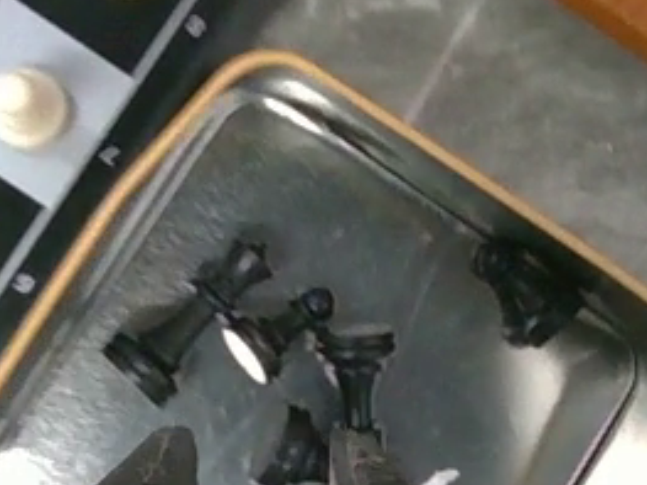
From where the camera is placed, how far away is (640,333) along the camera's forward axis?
0.763ft

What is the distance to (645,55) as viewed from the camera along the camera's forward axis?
9.10 inches

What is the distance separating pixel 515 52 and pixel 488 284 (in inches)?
2.10

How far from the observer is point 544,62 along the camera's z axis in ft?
0.819

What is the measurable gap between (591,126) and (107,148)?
111 mm

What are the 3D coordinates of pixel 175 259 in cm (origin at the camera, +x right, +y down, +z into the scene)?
(-3.3, 0.4, 23.5)

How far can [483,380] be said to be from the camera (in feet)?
0.797

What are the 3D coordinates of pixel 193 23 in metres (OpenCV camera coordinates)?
(-0.027, -0.044, 0.223)

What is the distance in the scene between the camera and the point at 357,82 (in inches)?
9.60

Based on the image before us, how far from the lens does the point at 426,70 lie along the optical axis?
0.807 feet

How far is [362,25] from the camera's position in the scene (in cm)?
24.4

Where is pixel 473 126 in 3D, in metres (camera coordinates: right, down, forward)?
(0.034, -0.026, 0.247)

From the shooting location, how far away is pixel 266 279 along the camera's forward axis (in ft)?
0.776

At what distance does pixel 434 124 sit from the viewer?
24.6 centimetres

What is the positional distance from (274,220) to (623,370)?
0.088 metres

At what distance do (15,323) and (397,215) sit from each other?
0.086m

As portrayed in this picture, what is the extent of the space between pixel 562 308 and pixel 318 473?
63 mm

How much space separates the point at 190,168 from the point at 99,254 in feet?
0.113
